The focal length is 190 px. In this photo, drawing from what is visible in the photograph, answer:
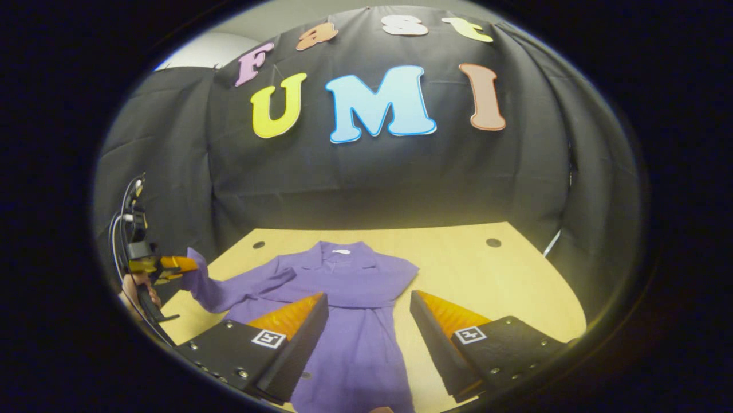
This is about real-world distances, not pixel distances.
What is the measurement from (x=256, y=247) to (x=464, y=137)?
0.862 metres

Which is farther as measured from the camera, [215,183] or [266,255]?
[215,183]

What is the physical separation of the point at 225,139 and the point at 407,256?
0.992 meters

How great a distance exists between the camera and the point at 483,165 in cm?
51.2

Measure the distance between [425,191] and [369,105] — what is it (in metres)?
0.372

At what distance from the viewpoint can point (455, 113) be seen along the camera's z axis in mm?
455

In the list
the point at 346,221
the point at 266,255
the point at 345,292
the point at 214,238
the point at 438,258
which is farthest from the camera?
the point at 214,238

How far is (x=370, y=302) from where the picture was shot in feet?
1.055

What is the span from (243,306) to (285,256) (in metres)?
0.239

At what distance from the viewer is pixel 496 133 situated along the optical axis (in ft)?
1.490

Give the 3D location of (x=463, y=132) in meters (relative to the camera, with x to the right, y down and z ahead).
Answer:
(0.306, -0.287, 0.478)

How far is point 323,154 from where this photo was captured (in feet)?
1.966

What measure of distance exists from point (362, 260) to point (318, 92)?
2.184 feet

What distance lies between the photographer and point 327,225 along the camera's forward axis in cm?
70.4

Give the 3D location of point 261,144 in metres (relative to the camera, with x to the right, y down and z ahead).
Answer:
(-0.441, -0.317, 0.623)

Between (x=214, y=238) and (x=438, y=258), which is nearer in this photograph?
(x=438, y=258)

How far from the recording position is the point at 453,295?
323 mm

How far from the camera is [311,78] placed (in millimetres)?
500

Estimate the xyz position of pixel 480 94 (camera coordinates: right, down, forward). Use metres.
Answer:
(0.381, -0.447, 0.404)

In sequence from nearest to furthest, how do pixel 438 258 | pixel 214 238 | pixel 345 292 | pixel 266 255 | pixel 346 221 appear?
pixel 345 292
pixel 438 258
pixel 266 255
pixel 346 221
pixel 214 238

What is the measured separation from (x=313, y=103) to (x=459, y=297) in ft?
2.608

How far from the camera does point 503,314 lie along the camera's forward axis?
0.760 feet

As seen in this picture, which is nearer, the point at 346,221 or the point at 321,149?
the point at 321,149
